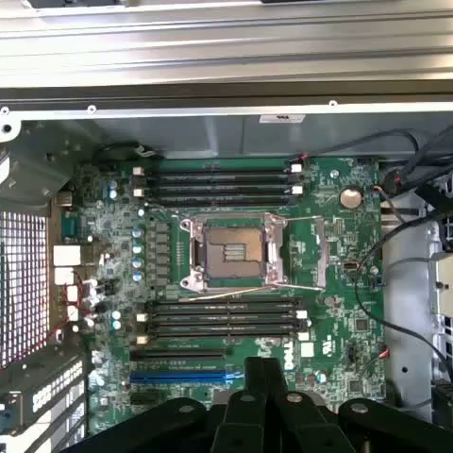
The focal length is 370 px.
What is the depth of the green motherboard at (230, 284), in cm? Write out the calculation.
Actual size: about 25.2 cm
Edge pixels: (95, 298), (355, 273)
Apparent size = sqrt((355 - 95)^2 + (298 - 273)^2) = 261 px
Depth = focal length * actual size / apparent size = 370 * 25.2 / 261 = 35.7 cm
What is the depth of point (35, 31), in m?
0.38
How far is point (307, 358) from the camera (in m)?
0.36
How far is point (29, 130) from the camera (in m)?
0.24
